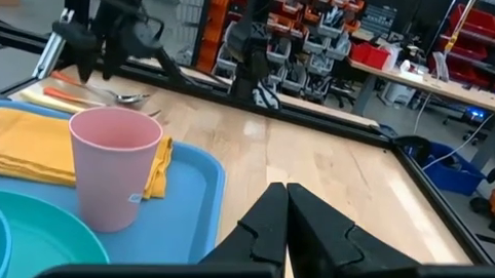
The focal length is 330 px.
### Is the 10 cm finger gap wide enough to fit the pink cup?
Options: No | Yes
Yes

### one word, left or right: which side of the yellow napkin at x=13, y=144 is the pink cup on in the picture?
Options: right | left
right

